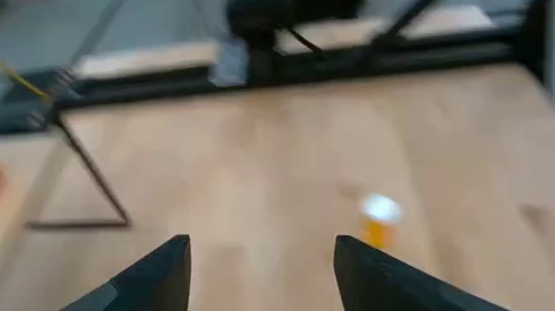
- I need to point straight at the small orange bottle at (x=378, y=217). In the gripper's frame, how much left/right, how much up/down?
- 12.1 centimeters to the right, 7.4 centimeters down
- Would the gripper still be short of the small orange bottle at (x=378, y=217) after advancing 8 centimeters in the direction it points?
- yes
